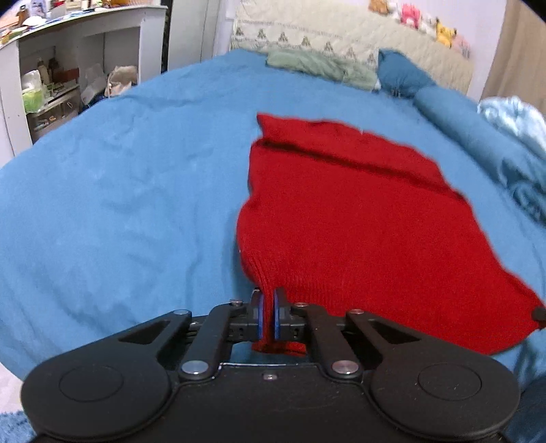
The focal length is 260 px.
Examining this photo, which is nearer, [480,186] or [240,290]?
[240,290]

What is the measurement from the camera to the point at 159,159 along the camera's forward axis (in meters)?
0.327

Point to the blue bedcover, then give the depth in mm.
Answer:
[119, 204], 250 mm

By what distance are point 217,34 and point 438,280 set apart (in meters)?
2.014

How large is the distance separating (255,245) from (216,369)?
174 mm

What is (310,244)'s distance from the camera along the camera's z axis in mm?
257

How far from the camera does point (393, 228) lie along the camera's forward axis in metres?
0.301

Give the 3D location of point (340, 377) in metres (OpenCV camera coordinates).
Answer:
(0.018, 0.036, 0.057)

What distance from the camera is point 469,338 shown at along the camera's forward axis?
195mm

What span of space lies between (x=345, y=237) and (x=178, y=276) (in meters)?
0.180

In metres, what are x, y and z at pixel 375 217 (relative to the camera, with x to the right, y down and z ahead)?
(0.140, -0.025, 0.312)

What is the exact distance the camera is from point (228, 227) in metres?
0.256

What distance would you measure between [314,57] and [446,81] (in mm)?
1065

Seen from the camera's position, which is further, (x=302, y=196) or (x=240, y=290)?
(x=302, y=196)

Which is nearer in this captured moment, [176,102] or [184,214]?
[184,214]

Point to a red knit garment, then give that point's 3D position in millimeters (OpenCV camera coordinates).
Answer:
(358, 222), at (111, -18, 300)

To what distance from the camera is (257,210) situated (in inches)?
10.96

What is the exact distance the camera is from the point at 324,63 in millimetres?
1119

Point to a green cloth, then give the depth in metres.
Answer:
[317, 64], 1.116 metres

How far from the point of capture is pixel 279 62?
1112 mm
